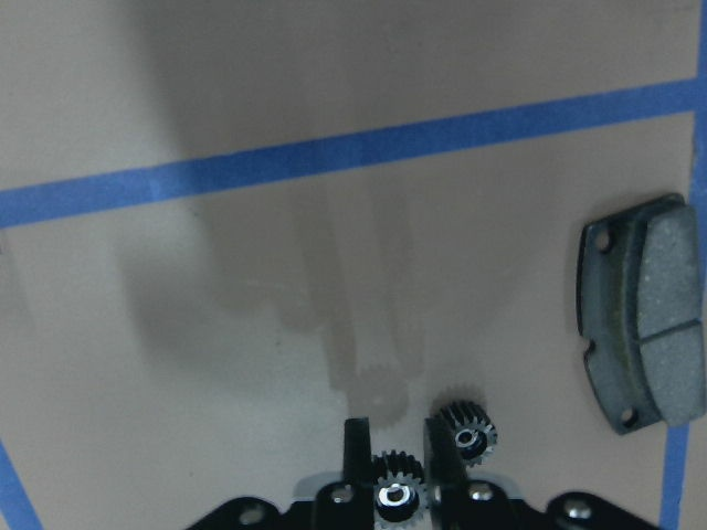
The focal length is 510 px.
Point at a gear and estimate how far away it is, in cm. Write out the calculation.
Pixel: (475, 433)
Endpoints: (456, 401), (486, 457)
Size in pixels = √((486 - 456)² + (457 - 401)²) = 64 px
Physical size ≈ 2.2 cm
Depth = focal length × physical size / size in pixels = 510 × 2.2 / 64 = 17.5 cm
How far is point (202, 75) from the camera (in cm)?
13.6
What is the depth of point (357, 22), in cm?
13.8
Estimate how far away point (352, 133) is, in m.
0.147
